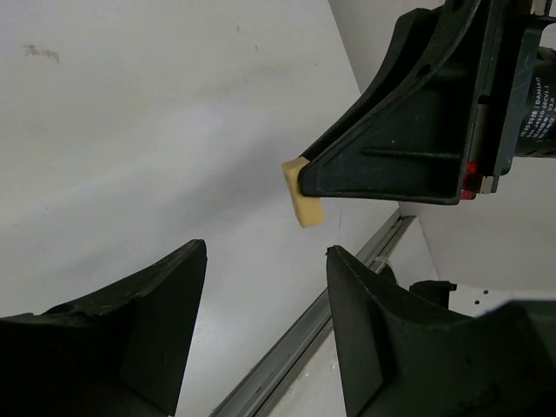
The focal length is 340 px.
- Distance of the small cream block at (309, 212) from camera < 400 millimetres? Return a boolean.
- true
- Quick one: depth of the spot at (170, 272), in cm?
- About 10.5 centimetres.
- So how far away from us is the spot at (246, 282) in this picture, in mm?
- Roughly 419 millimetres from the viewpoint.
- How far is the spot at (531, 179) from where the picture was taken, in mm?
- 627 millimetres or so.
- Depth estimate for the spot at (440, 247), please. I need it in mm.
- The camera is 794 millimetres from the spot at (440, 247).
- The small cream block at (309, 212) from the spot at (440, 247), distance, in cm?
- ~72.2 centimetres
